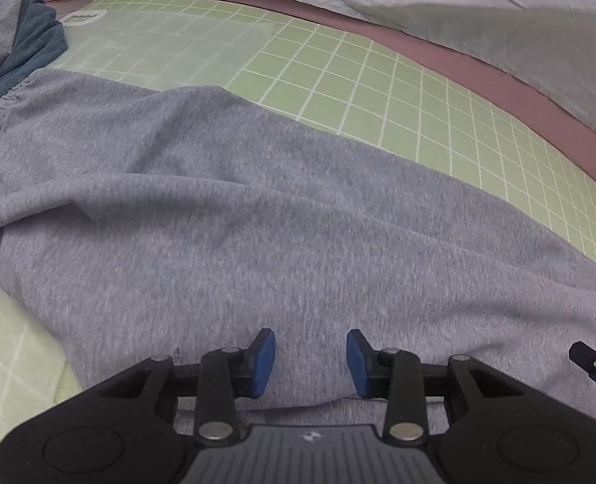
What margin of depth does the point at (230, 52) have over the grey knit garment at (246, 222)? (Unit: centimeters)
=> 13.4 cm
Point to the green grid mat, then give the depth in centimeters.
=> (354, 84), 31.6 cm
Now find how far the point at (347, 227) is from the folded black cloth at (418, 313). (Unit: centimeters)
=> not in the image
